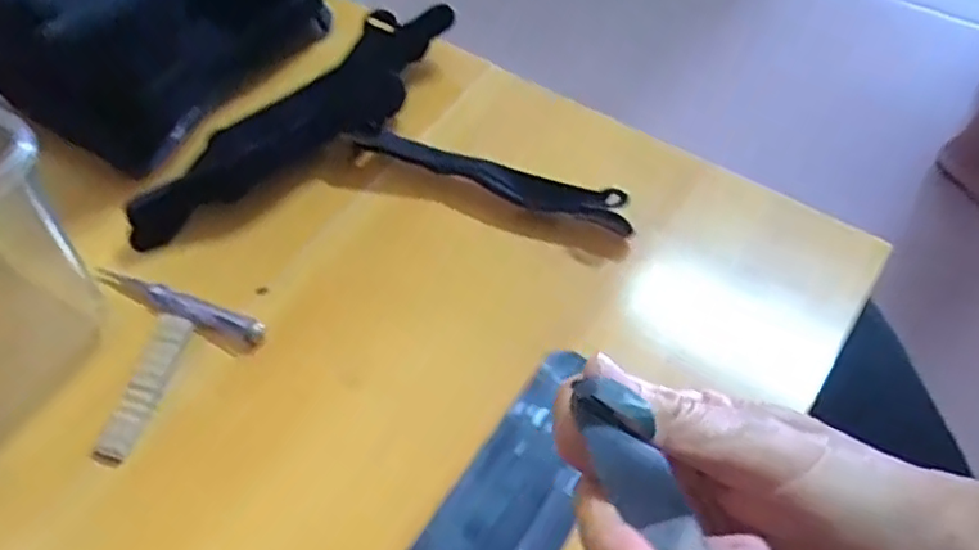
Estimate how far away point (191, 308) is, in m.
0.442
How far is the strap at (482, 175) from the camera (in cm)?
47.7
